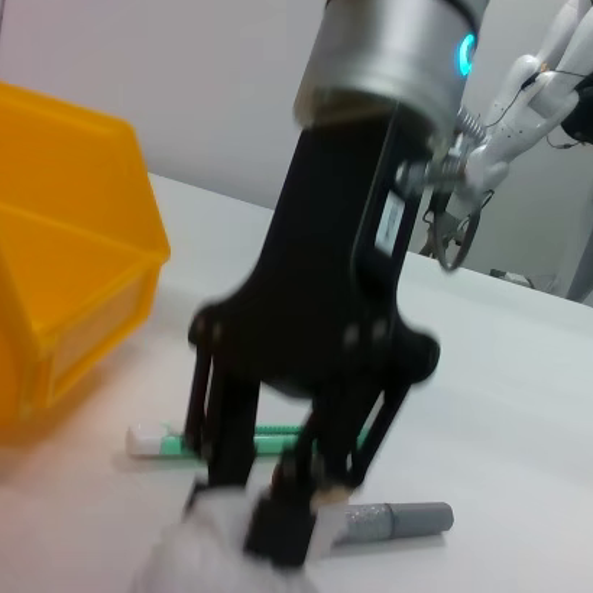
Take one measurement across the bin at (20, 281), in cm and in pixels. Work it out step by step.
Real size ≈ 17.2 cm
Edges: (20, 88), (20, 434)
Size in pixels = 434 − 88 = 346 px
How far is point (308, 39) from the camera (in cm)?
78.6
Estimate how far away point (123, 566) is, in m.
0.324
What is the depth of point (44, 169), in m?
0.447
